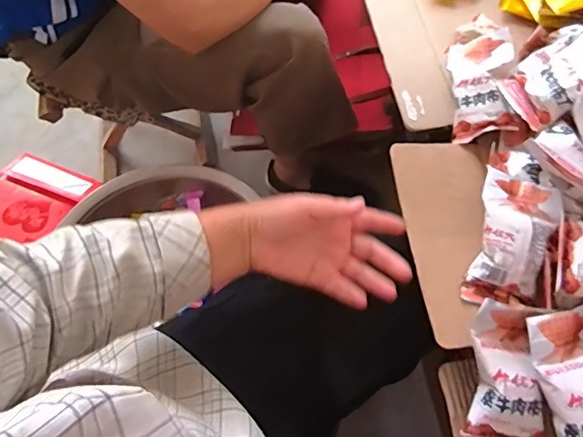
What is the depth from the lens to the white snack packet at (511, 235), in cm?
48.9
